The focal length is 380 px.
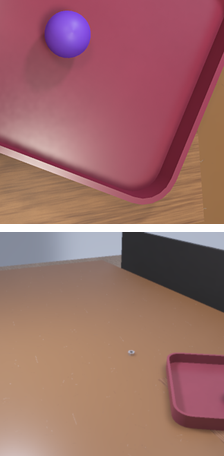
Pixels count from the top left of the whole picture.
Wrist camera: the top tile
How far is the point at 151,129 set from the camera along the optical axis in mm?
378

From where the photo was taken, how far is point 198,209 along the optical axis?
0.404 m

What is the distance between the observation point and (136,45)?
1.204 ft

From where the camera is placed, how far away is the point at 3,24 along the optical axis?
12.82 inches

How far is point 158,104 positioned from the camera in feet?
1.241

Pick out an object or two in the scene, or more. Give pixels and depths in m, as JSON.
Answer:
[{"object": "tray", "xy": [94, 97], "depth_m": 0.357}, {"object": "ball", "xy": [67, 34], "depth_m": 0.305}]

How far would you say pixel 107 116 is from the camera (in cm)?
36.2

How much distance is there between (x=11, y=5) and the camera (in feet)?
1.072

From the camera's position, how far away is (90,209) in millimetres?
366
